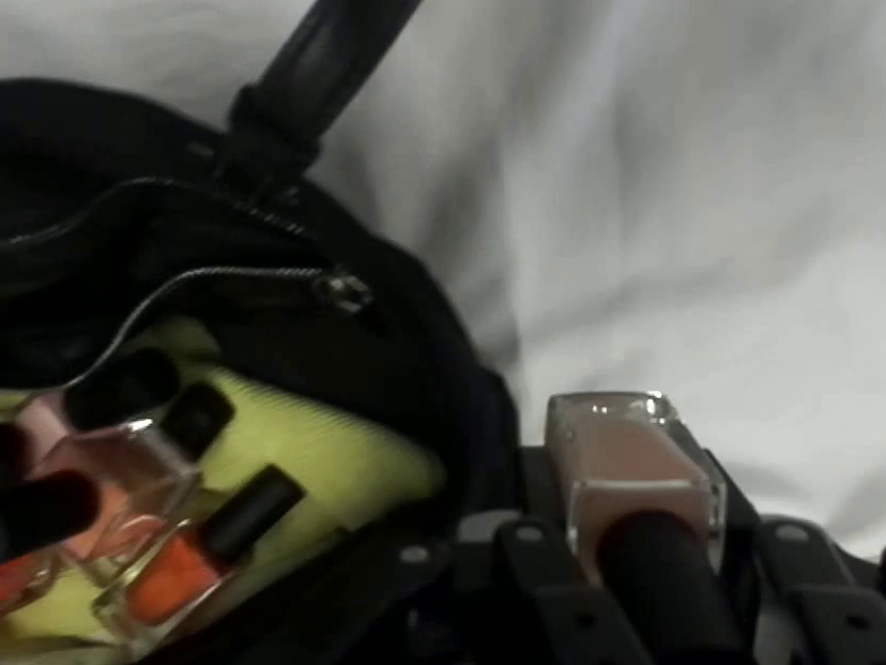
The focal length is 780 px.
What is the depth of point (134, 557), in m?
0.279
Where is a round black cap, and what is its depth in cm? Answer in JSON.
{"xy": [5, 523], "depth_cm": 22.3}
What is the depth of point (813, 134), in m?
0.252
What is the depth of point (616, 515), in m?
0.133
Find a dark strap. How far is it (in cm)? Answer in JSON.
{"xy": [286, 108], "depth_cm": 15.1}
